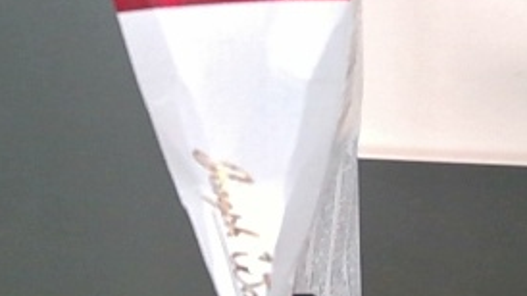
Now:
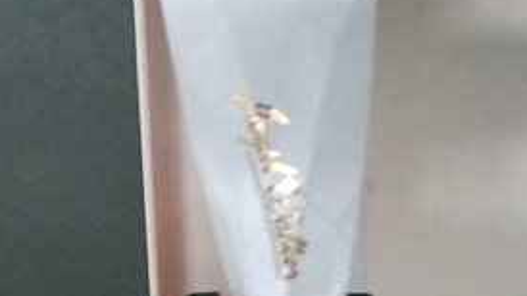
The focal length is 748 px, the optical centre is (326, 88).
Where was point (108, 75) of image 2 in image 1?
out of view
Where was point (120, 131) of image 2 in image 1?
out of view
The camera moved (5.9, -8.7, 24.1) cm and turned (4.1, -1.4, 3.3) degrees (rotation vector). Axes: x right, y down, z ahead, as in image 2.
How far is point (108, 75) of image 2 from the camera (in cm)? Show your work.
Match in image 1: out of view, so can't triangulate
Estimated depth: about 23.2 cm
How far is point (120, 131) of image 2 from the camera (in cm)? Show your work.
Match in image 1: out of view, so can't triangulate
Estimated depth: about 23.5 cm
